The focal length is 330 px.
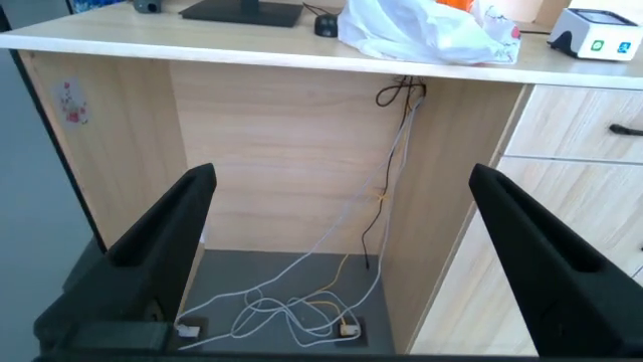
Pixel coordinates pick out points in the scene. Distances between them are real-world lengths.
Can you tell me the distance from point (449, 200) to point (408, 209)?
0.848ft

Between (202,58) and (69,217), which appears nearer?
(202,58)

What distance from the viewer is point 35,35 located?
0.46 metres

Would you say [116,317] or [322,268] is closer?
[116,317]

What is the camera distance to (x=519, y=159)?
56.9cm

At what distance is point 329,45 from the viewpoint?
51.7cm

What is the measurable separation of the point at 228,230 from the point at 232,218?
2.74 inches

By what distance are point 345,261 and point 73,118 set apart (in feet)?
3.21

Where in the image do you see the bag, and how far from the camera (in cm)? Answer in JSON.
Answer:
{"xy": [422, 29], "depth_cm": 40.4}

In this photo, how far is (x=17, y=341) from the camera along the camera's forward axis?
1.05 meters

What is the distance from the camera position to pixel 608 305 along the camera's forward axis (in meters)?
0.07

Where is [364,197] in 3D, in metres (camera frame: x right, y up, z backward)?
(0.163, -0.031, -1.162)

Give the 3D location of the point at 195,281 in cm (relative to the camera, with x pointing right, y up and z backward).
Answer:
(-45.7, -34.1, -120.3)

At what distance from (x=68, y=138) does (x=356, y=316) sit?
3.190ft

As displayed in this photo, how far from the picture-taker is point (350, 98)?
3.086 ft

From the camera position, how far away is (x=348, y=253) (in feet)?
4.33

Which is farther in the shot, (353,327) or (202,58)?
(353,327)

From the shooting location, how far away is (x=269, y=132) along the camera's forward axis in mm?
1008
